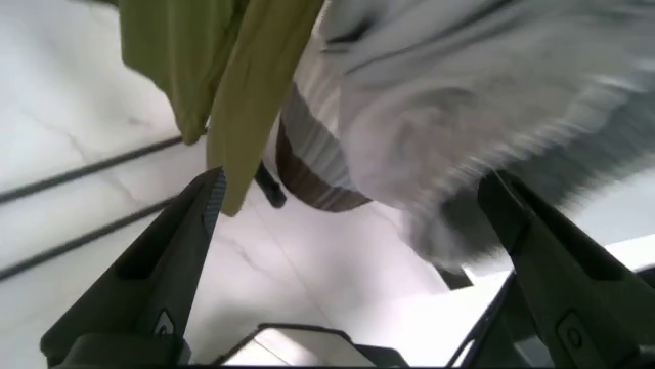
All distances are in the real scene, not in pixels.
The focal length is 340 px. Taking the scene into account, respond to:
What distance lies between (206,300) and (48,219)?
359 mm

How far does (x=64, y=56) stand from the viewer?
32.31 inches

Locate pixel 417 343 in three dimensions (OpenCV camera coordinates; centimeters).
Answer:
(25.9, 44.3, 93.6)

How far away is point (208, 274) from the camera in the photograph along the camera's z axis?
0.775 metres

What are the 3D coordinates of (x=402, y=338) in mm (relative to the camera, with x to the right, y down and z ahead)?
(215, 422, 923)

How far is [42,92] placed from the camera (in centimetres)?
76.2

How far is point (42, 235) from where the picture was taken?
0.655m

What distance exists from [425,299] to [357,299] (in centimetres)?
24.1

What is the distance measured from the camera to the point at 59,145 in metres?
0.733

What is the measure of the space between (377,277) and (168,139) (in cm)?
68.0

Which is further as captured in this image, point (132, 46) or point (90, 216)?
point (90, 216)

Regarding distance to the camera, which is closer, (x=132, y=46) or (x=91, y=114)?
(x=132, y=46)

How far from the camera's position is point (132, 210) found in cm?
75.1

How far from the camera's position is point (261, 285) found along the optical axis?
81.2 centimetres

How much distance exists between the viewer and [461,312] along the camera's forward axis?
1.054 meters

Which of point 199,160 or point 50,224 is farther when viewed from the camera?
point 199,160

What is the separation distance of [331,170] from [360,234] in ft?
0.984

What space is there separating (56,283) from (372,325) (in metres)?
0.722

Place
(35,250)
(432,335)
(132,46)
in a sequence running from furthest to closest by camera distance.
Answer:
(432,335) → (35,250) → (132,46)

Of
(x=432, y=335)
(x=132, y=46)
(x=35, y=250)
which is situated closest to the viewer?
(x=132, y=46)

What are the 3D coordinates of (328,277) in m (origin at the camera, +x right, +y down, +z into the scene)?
(0.007, 0.243, 0.897)

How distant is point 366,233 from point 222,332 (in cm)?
48.5

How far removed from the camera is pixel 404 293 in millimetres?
985
